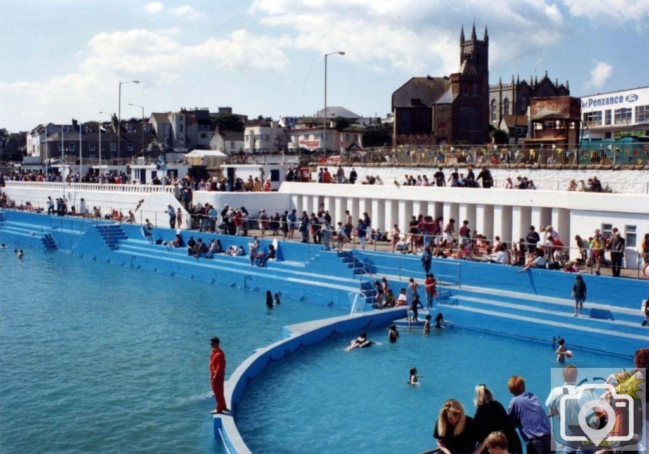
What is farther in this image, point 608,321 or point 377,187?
point 377,187

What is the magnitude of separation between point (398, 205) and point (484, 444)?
2675 cm

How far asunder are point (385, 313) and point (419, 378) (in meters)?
6.18

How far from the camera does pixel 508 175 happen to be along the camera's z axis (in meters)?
32.6

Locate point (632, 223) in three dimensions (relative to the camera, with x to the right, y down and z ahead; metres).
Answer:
(10.19, -0.13, 24.70)

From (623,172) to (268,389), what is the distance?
17357 mm

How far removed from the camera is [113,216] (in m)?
47.8

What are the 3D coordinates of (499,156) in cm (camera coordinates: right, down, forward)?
(783, -317, 3331)

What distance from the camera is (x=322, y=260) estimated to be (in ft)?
99.8

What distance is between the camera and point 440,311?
81.4 feet

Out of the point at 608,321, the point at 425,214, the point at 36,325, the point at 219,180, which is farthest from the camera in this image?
the point at 219,180

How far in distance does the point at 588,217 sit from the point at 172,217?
75.6ft

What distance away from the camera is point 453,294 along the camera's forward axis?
25.4 metres

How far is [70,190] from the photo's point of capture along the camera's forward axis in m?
56.1

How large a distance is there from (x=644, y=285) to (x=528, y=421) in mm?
15057

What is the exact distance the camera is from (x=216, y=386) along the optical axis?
14477 millimetres

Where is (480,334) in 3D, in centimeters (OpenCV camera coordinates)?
(484, 334, 2311)

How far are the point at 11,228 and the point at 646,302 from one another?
47.4 meters

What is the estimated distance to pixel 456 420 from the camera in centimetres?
788

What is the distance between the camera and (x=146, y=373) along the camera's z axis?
763 inches

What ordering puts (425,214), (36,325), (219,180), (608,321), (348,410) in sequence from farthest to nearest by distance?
(219,180), (425,214), (36,325), (608,321), (348,410)

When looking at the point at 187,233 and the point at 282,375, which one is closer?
the point at 282,375

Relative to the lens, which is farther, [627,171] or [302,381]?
[627,171]
